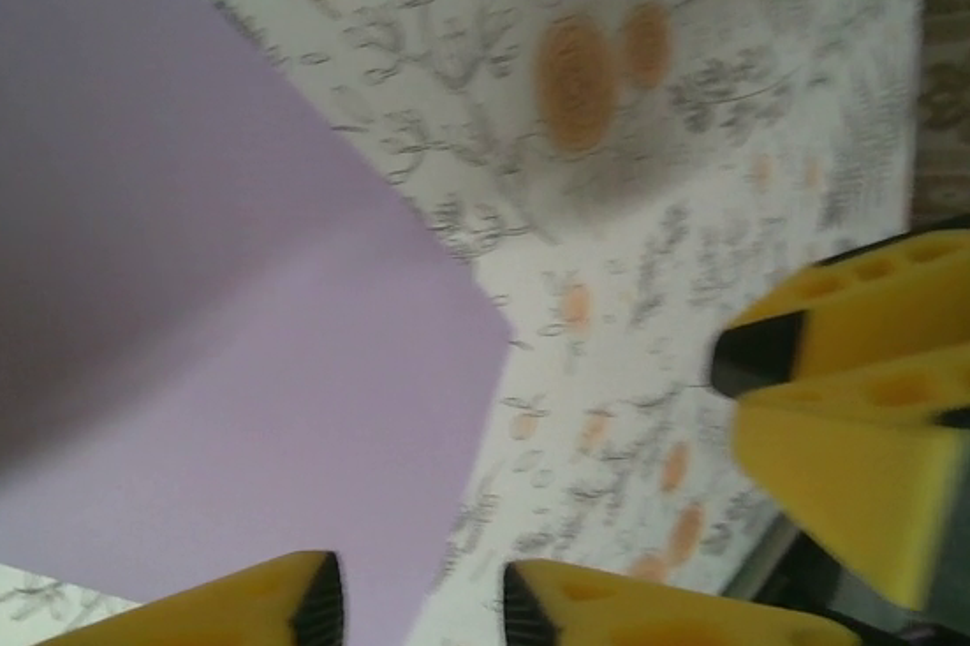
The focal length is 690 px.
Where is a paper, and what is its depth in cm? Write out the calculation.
Position in the image: (178, 354)
Endpoints: (65, 577), (221, 19)
Apparent span = sqrt((221 - 65)^2 + (577 - 19)^2) = 579 px
True span ≈ 10.8 cm
Depth = focal length * true span / apparent span = 690 * 10.8 / 579 = 12.9 cm
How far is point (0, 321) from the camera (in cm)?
11.2
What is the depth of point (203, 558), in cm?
14.4
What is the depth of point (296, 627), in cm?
6.9
